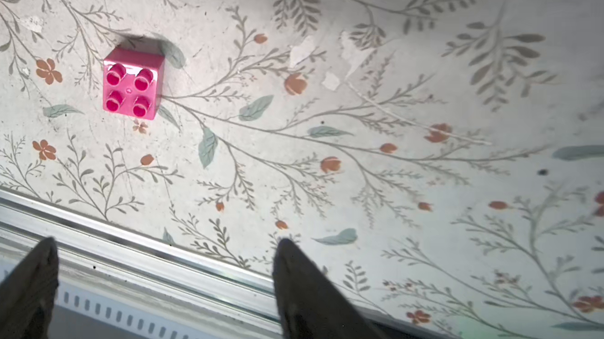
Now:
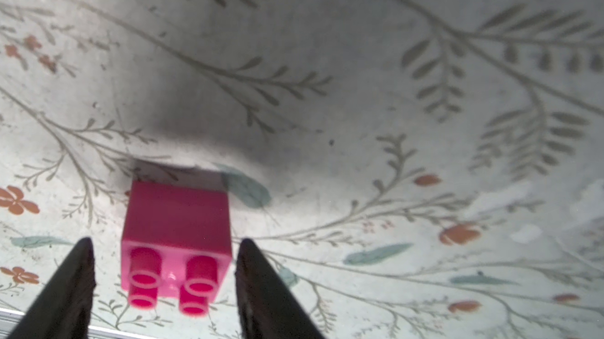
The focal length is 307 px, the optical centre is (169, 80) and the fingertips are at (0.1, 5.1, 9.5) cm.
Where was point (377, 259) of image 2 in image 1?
[258, 112]
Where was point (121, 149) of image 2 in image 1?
[106, 25]
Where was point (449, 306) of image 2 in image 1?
[321, 165]
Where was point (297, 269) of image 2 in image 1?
[214, 128]
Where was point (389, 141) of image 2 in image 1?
[232, 11]
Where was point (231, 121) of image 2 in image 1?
[156, 2]
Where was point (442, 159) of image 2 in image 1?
[262, 22]
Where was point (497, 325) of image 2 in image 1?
[361, 187]
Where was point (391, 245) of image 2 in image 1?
[261, 98]
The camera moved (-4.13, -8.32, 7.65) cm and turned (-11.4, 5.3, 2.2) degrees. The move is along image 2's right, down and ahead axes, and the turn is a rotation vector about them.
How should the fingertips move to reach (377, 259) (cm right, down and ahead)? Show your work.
Match in image 1: (258, 112)
Lens distortion: small
Corrected for the turn = (258, 112) rotated by (11.4, -5.3, -2.2) degrees = (228, 48)
Disparity in y = 48 - 259 = -211 px
Pixels from centre = 48 - 80 = -32 px
Depth = (focal length × move down - pixels from centre × move ahead) / disparity = (307 × (-8.32) - (-32) × 7.65) / (-211) = (-2554.24 - (-244.8)) / (-211) = -2309.44 / (-211) = 10.9 cm
Right of the camera ≈ 7.4 cm
Down from the camera ≈ 6.0 cm
From the fingertips = (right, down, depth) - fingertips = (7.4, 6.0, 10.9) - (0.1, 5.1, 9.5) = (7.3, 0.9, 1.4) cm
Would closing now pinch that exact spot? no
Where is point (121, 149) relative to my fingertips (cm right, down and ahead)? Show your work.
Match in image 1: (106, 25)
Lens distortion: small
Corrected for the turn = (106, 25) rotated by (11.4, -5.3, -2.2) degrees = (68, -40)
Disparity in y = -40 - 149 = -189 px
Pixels from centre = -40 - 80 = -120 px
Depth = (focal length × move down - pixels from centre × move ahead) / disparity = (307 × (-8.32) - (-120) × 7.65) / (-189) = (-2554.24 - (-918)) / (-189) = -1636.24 / (-189) = 8.7 cm
Right of the camera = (x - centre x) × depth / focal length = (121 - 169) × 8.7 / 307 = -1.4 cm
Down from the camera = (y - centre y) × depth / focal length = (149 - 80) × 8.7 / 307 = 2.0 cm
From the fingertips = (right, down, depth) - fingertips = (-1.4, 2.0, 8.7) - (0.1, 5.1, 9.5) = (-1.5, -3.1, -0.8) cm
Would closing now pinch that exact spot? no
